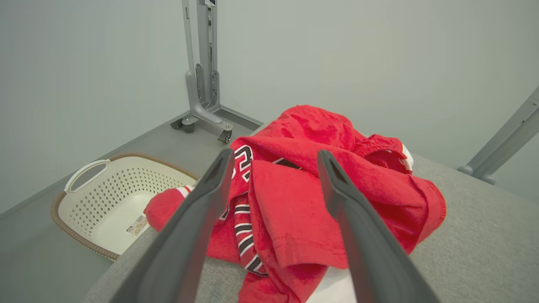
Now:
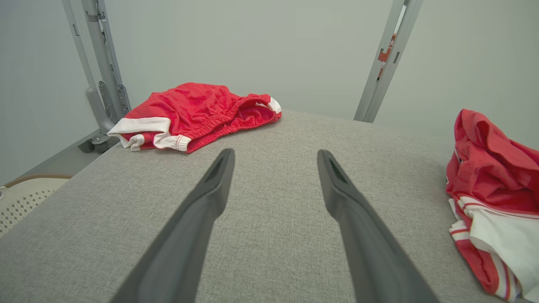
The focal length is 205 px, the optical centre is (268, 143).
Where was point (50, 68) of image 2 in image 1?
[160, 50]
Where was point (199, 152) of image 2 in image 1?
hidden
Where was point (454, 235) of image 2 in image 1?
out of view
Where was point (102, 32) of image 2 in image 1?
[209, 15]
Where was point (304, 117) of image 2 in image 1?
[434, 173]
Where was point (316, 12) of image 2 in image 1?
[466, 28]
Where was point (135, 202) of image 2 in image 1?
hidden
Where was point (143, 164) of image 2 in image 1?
hidden
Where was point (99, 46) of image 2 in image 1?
[203, 31]
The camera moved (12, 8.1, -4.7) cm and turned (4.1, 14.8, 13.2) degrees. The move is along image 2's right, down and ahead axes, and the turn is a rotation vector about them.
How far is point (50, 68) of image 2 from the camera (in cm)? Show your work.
In image 1: (160, 50)
Lens distortion: too large to triangulate
Depth ≈ 61.4 cm
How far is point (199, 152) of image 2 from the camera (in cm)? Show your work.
In image 1: hidden, so can't triangulate
Depth ≈ 30.7 cm
